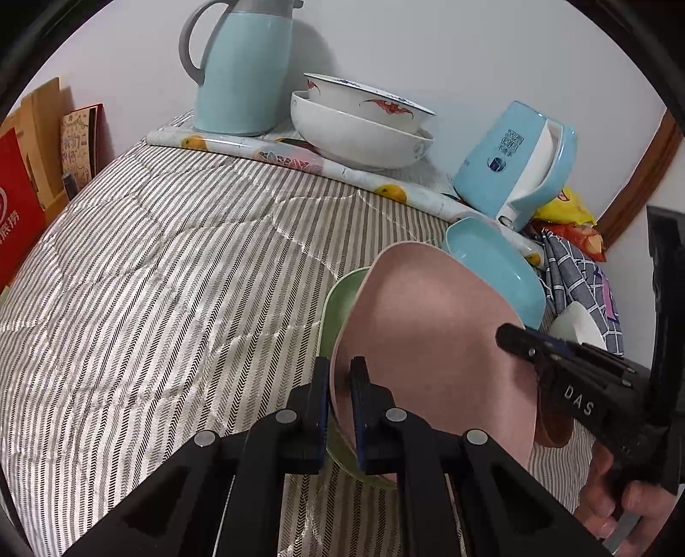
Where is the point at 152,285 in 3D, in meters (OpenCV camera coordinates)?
(-0.131, -0.009, 0.152)

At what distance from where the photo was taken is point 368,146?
0.787ft

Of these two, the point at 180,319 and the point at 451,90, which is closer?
the point at 180,319

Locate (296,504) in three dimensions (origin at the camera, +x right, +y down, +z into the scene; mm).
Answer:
(-22, 111, 108)

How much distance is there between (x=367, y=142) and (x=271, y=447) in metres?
0.268

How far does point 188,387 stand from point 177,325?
0.042 m

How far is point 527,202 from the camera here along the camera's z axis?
0.259 meters

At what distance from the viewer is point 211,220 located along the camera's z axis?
0.199 metres

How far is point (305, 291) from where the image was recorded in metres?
0.187

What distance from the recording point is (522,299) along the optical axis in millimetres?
254

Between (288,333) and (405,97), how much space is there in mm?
411

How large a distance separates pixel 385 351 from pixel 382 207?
0.190 m

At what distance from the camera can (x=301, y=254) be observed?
8.08 inches

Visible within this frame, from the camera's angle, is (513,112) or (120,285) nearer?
(120,285)

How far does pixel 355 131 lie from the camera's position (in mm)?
225

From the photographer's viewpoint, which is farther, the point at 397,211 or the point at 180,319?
the point at 397,211

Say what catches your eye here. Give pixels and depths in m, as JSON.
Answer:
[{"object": "striped quilt", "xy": [171, 279], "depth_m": 0.161}, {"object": "green plate", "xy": [338, 309], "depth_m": 0.159}]

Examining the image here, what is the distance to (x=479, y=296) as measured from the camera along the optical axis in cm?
16.2
